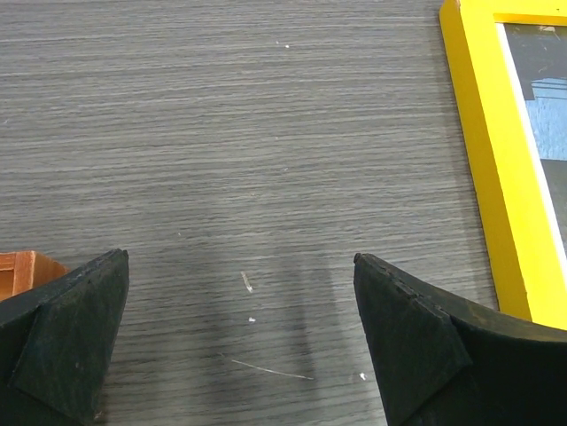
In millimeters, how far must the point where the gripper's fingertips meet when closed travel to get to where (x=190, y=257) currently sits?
43

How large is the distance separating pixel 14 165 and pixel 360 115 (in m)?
0.188

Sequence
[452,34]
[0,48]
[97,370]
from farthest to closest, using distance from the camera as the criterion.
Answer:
1. [452,34]
2. [0,48]
3. [97,370]

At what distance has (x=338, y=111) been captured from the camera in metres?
0.223

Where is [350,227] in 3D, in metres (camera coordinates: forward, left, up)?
(0.199, -0.033, -0.007)

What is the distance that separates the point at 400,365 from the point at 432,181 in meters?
0.130

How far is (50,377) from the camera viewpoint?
85 mm

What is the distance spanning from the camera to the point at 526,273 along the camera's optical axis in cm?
18.5

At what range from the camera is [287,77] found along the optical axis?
226 mm

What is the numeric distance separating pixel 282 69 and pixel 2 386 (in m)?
0.205

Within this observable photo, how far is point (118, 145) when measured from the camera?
196mm

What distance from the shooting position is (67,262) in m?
0.172

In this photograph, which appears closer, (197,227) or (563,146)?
(197,227)

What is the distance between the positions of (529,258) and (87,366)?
0.191m

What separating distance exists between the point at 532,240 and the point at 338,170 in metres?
0.097

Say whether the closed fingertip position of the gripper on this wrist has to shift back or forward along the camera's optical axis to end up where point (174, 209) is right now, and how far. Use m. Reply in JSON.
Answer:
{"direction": "forward", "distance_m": 0.040}

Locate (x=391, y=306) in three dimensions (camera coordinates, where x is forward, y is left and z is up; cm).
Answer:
(11.7, -3.2, -2.8)

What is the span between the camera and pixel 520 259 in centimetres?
18.7

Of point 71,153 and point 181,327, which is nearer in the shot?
point 181,327

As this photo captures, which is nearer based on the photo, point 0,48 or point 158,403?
point 158,403

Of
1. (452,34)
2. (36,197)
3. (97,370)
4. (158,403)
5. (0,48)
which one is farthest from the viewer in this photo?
(452,34)

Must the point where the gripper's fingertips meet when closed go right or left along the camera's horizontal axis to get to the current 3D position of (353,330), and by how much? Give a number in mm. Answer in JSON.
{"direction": "right", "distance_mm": 48}

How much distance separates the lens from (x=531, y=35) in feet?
0.824

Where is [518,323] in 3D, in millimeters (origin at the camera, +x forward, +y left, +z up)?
(88, -51, -24)

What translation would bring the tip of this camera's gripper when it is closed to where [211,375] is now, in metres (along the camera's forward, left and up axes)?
(0.016, 0.015, -0.052)

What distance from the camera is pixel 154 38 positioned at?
223 mm

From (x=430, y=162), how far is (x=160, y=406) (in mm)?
183
